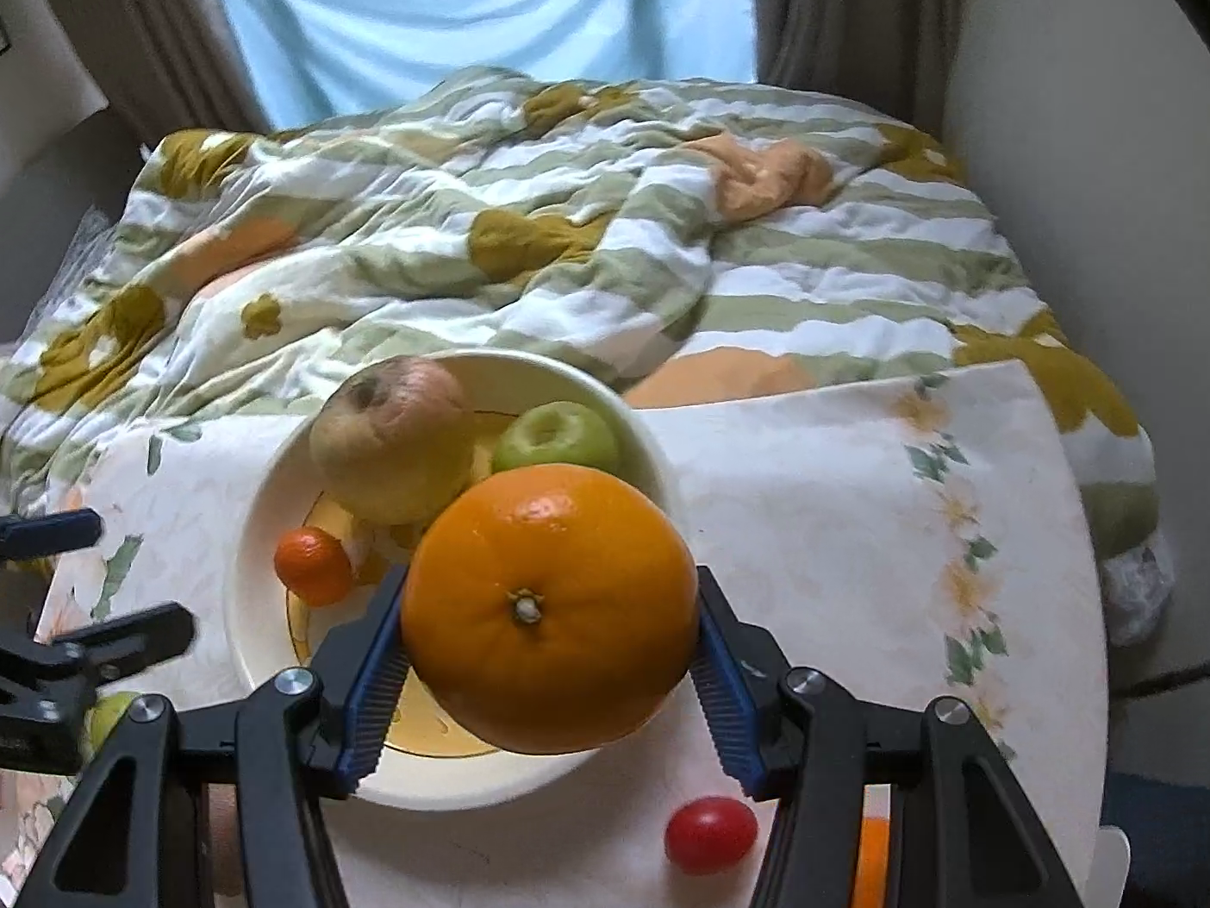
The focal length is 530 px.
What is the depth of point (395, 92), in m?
1.153
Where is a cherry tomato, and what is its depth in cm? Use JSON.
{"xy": [709, 834], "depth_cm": 13.3}
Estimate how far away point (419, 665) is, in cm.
8.8
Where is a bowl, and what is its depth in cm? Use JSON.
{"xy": [437, 772], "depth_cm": 16.4}
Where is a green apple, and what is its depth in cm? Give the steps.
Pixel: (551, 433)
Opposite edges: (502, 436), (616, 437)
Size in the image = sqrt((616 - 502)**2 + (437 - 436)**2) = 114 px
Physical size ~ 4.3 cm
Depth = focal length * physical size / size in the image = 530 * 4.3 / 114 = 20.0 cm
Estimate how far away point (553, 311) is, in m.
0.487
